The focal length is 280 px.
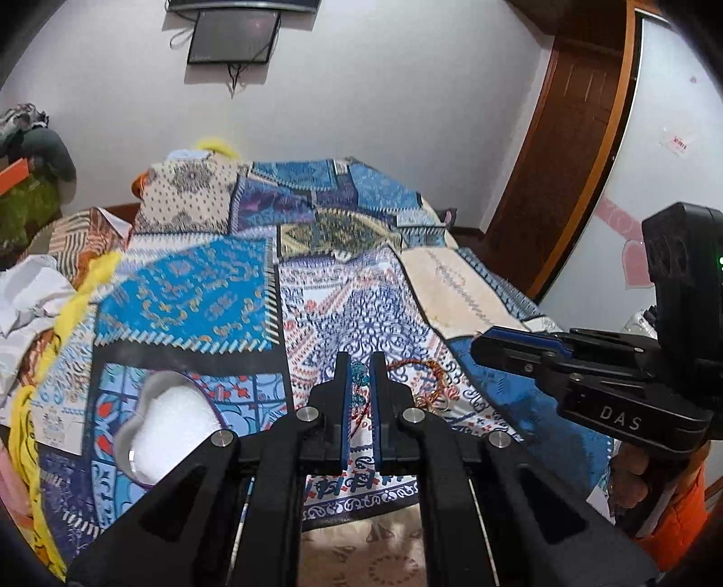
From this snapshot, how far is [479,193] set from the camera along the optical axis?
198.7 cm

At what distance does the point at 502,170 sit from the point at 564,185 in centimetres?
61.5

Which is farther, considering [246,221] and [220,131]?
[220,131]

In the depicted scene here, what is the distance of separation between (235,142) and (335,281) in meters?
1.246

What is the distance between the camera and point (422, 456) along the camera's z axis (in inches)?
2.53

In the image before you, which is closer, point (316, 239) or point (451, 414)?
point (451, 414)

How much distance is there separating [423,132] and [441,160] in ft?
0.850

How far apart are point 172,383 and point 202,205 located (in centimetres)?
43.2

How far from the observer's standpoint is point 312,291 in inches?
13.19

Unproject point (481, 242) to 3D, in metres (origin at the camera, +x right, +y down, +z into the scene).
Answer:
(1.010, -0.414, 2.198)

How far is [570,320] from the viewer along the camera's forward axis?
1.019 metres

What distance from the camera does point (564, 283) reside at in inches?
41.86

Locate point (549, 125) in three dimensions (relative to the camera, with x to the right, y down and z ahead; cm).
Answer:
(136.1, -120.7, 140.5)

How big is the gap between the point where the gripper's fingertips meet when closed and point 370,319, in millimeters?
130

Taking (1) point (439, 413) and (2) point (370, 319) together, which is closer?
(1) point (439, 413)

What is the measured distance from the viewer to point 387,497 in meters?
0.131

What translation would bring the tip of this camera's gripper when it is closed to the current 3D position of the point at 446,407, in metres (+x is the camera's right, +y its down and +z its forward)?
(0.067, 0.058, 0.071)

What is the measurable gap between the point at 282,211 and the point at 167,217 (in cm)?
27.7

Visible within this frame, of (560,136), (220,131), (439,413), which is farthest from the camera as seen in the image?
(560,136)

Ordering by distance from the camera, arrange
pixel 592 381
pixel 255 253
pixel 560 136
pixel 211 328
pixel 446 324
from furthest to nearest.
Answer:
1. pixel 560 136
2. pixel 255 253
3. pixel 446 324
4. pixel 211 328
5. pixel 592 381

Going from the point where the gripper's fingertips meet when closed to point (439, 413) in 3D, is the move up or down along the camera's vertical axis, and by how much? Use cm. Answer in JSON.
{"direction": "down", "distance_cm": 6.0}

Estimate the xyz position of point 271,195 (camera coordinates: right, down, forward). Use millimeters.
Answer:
(-219, -231, 618)

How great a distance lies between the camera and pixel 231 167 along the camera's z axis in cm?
57.8

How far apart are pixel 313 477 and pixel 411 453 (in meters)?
0.110

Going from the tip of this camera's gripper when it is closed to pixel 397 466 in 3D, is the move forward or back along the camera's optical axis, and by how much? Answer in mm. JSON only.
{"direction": "back", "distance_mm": 65}

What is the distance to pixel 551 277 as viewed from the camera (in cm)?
111.7

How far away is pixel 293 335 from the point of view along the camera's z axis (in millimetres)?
282
